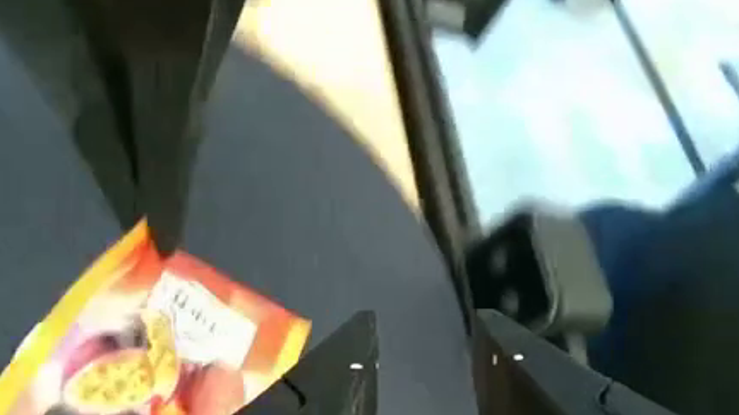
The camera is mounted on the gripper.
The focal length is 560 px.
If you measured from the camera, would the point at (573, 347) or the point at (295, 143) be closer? The point at (573, 347) is the nearer one.
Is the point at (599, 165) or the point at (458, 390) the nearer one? Should be the point at (458, 390).
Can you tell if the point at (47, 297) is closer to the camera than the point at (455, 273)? yep
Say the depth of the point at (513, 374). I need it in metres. Depth: 0.077 m.
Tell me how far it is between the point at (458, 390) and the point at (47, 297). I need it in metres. Just about 0.149 m.
